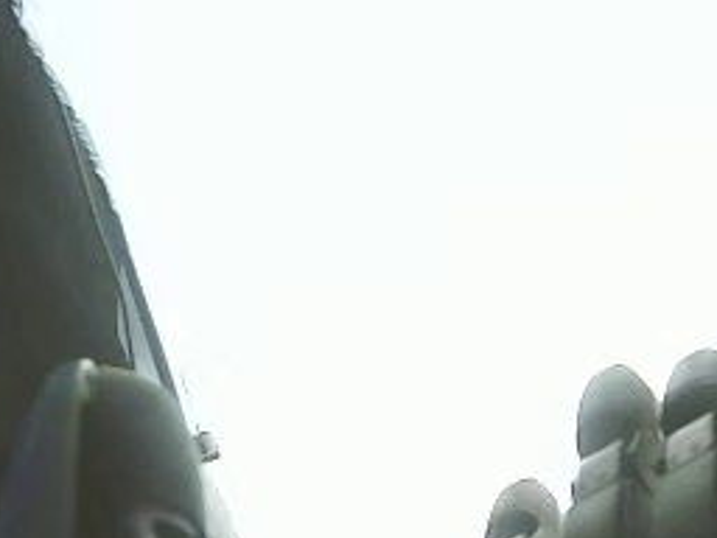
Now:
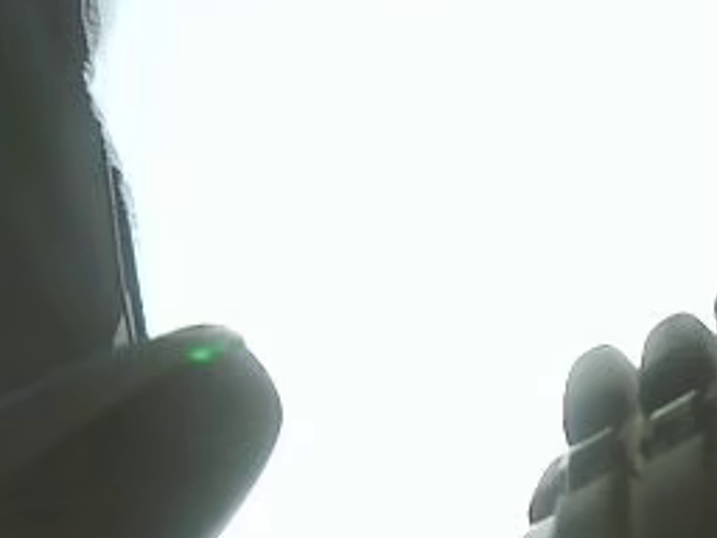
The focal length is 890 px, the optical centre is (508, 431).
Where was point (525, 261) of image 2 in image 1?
[479, 107]
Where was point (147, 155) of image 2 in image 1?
[94, 84]
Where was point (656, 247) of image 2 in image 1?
[608, 56]
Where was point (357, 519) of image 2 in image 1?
[368, 427]
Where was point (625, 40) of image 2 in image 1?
out of view
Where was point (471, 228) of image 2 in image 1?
[419, 83]
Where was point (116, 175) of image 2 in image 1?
[70, 112]
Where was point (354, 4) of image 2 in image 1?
out of view
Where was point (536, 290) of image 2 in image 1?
[495, 135]
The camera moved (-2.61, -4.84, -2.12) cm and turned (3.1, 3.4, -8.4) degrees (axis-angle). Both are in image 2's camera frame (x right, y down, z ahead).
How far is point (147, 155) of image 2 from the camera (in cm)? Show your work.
In image 1: (94, 84)
Lens distortion: too large to triangulate
Depth ≈ 56.1 cm
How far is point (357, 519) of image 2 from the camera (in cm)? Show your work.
In image 1: (368, 427)
Lens distortion: small
Corrected for the turn = (368, 427) rotated by (-3.1, -3.4, 8.4) degrees = (312, 451)
Parallax in y = 451 - 519 = -68 px
Pixels from centre = 451 - 431 = 20 px
Depth = (focal length * move down - pixels from centre * move ahead) / parallax = (890 * (-4.84) - 20 * (-2.12)) / (-68) = (-4307.6 - (-42.4)) / (-68) = -4265.2 / (-68) = 62.7 cm
